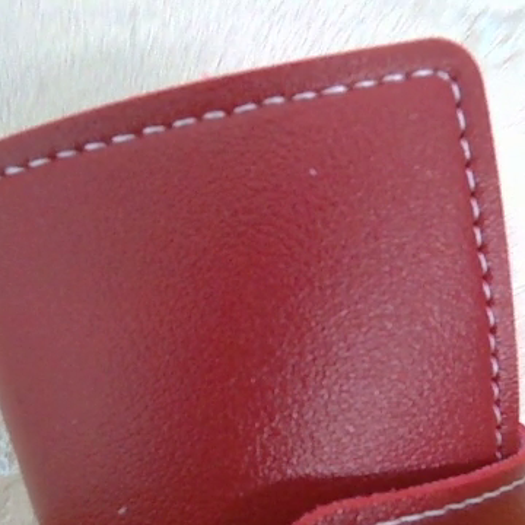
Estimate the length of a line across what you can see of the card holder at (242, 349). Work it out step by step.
Actual size: about 5.6 cm
Opposite edges: (11, 433), (515, 356)
Apparent size = sqrt((515 - 11)^2 + (433 - 356)^2) = 510 px
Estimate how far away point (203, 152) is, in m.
0.053
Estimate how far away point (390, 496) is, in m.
0.057
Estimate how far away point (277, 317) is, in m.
0.056
